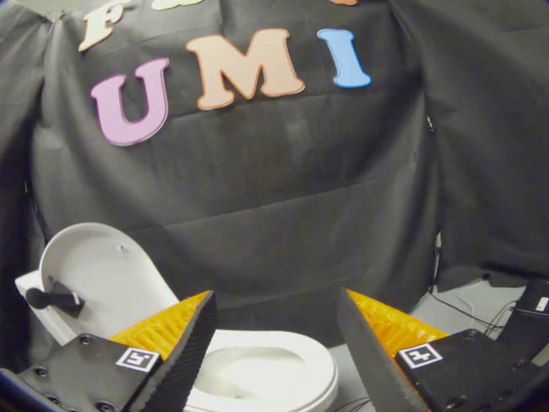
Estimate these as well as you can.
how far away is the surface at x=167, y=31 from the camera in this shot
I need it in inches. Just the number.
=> 23.9
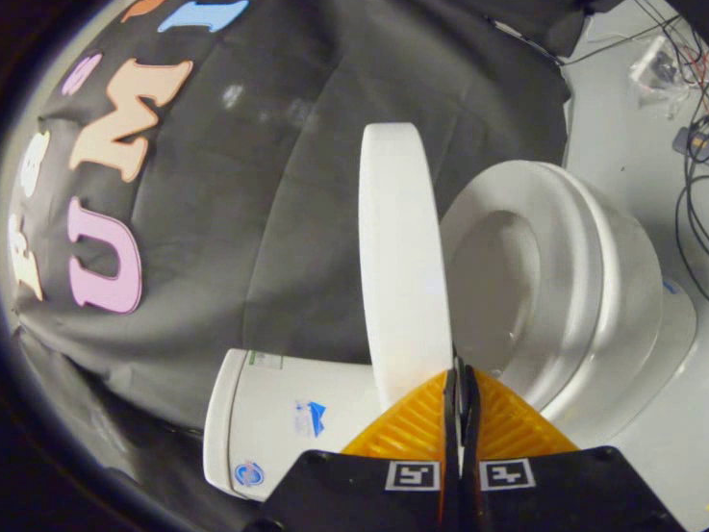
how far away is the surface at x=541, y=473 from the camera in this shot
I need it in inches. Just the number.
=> 2.1
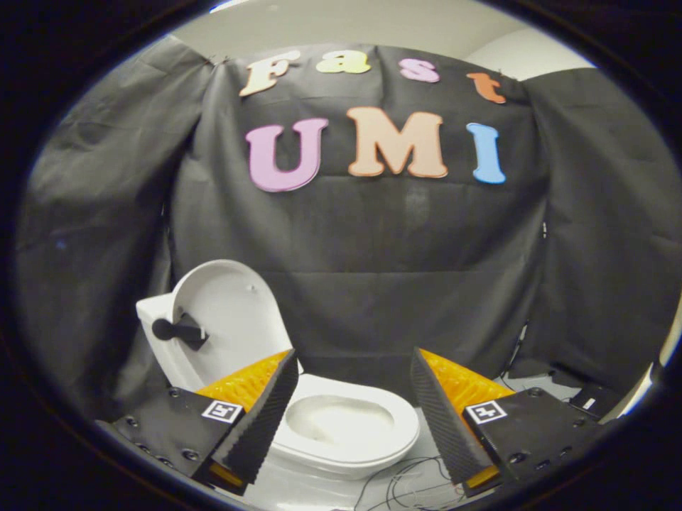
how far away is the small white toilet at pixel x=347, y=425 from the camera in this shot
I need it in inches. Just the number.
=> 16.5
